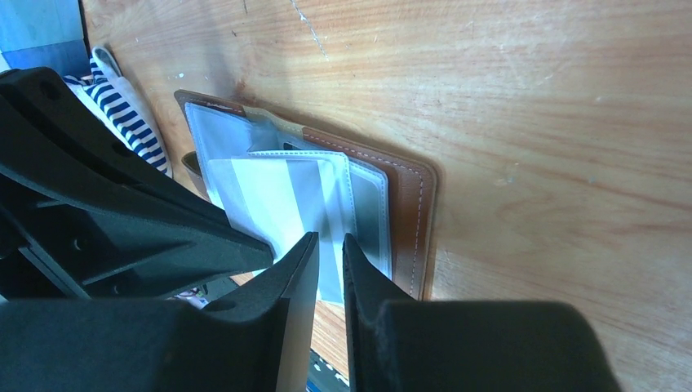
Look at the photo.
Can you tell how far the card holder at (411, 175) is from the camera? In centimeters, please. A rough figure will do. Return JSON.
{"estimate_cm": 12}
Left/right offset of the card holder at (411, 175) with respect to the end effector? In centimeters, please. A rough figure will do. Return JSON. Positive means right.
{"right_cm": 3}
